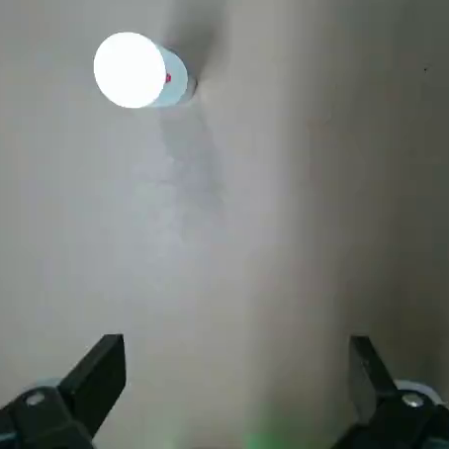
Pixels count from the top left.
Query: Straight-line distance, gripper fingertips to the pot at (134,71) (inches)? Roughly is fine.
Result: Right now, the pot at (134,71) is 10 in from the gripper tips.
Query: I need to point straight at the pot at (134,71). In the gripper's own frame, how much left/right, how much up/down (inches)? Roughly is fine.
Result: The sideways and vertical offset from the gripper's axis to the pot at (134,71) is 4 in to the left and 6 in up.
